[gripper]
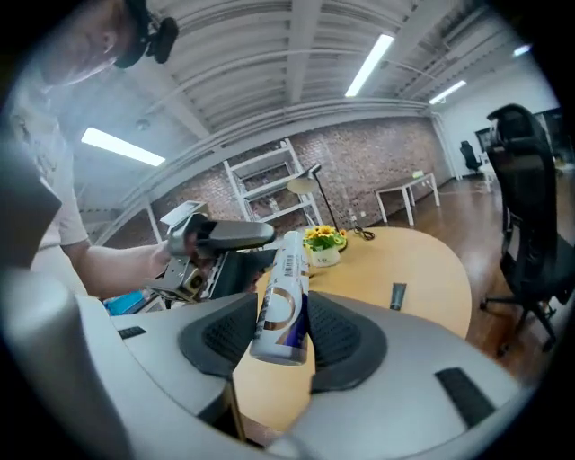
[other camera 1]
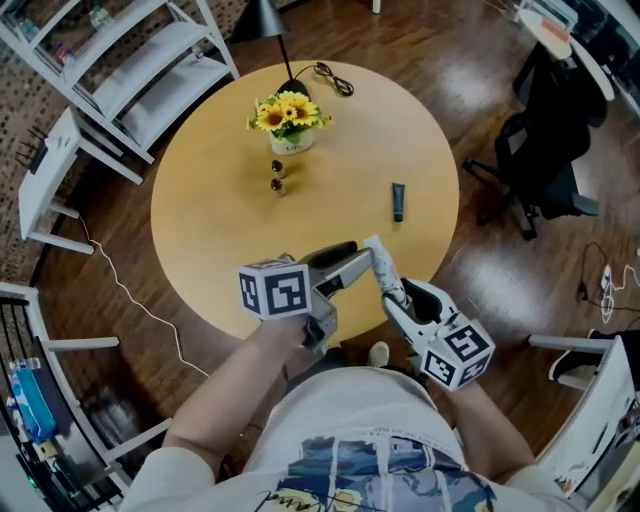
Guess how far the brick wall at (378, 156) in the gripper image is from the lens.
2.53 m
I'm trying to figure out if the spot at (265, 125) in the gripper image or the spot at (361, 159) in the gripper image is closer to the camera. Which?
the spot at (265, 125) in the gripper image
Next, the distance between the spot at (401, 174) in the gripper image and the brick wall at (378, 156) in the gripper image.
0.78 m
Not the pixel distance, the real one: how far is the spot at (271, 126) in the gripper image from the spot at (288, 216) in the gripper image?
1.89 m
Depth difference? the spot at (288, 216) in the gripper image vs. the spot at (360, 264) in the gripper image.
2.07 m
